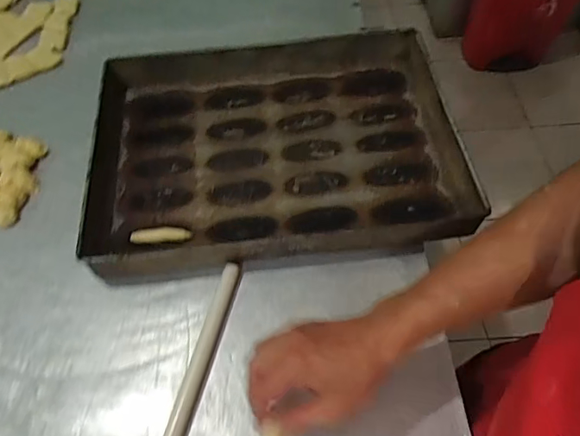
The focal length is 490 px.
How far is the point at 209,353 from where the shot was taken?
0.584 m

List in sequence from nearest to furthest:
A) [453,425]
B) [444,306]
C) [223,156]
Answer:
[444,306]
[453,425]
[223,156]

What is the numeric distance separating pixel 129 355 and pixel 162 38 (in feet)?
1.866

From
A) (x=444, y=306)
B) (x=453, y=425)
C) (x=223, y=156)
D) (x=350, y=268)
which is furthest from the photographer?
(x=223, y=156)

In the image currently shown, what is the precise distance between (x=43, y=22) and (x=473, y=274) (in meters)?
0.865

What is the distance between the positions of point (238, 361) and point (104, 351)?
0.164 m

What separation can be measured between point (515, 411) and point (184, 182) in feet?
1.671

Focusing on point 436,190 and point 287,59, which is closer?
point 436,190

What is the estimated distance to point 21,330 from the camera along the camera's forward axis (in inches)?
23.64

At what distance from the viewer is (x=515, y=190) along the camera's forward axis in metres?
1.872

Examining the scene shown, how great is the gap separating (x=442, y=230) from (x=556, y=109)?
1.639m

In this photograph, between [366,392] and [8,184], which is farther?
[8,184]

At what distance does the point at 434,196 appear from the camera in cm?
68.2

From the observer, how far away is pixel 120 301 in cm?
61.6

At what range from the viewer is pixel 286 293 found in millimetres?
624

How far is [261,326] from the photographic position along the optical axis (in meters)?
0.607

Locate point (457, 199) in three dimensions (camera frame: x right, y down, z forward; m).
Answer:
(0.227, -0.025, 0.663)

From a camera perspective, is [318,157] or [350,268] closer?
[350,268]

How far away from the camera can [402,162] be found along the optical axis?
718 millimetres

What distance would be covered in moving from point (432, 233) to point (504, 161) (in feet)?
4.724

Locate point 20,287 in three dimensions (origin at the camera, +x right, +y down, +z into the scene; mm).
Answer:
(-346, 89, 622)

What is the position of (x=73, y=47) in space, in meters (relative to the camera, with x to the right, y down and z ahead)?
(-0.385, -0.302, 0.851)

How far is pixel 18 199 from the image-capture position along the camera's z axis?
26.59 inches
